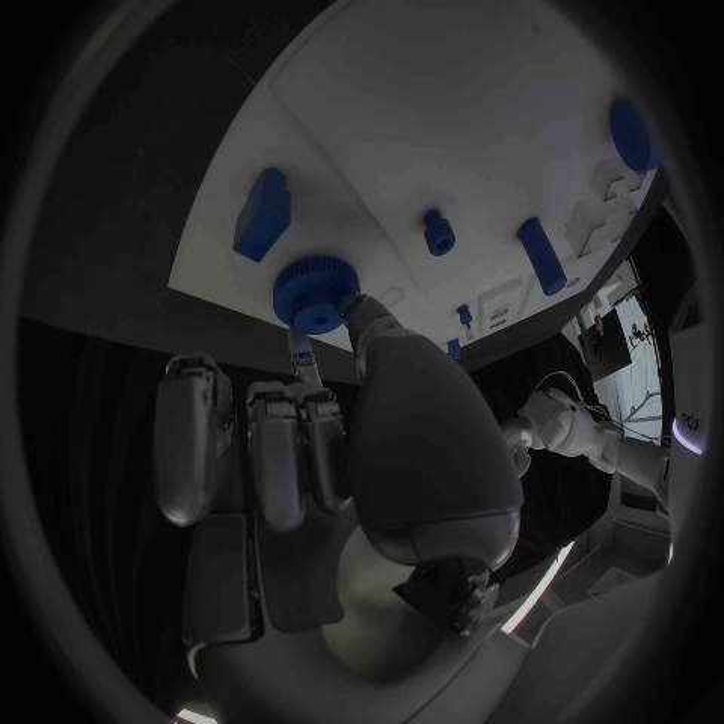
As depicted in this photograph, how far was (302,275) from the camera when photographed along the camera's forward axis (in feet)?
0.350

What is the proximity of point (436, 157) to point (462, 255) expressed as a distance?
64 millimetres

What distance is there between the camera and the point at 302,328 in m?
0.136

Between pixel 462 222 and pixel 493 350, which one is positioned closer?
pixel 462 222

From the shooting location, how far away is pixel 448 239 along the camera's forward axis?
3.05 inches

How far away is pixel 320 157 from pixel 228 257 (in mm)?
65

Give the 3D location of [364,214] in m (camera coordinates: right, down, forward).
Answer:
(0.004, -0.059, 0.092)

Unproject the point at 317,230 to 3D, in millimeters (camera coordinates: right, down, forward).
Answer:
(-20, -54, 95)

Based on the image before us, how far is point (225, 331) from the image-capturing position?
0.520 ft

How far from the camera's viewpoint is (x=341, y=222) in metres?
0.094

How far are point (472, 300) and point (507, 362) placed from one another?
3.684 ft

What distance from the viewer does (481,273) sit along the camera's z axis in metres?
0.131

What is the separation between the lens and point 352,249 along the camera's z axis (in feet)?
0.365

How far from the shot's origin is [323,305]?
0.387 feet

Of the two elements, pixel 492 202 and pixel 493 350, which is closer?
pixel 492 202

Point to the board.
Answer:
[439,107]

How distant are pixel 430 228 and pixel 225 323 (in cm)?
16.2

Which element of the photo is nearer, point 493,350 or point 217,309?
point 217,309
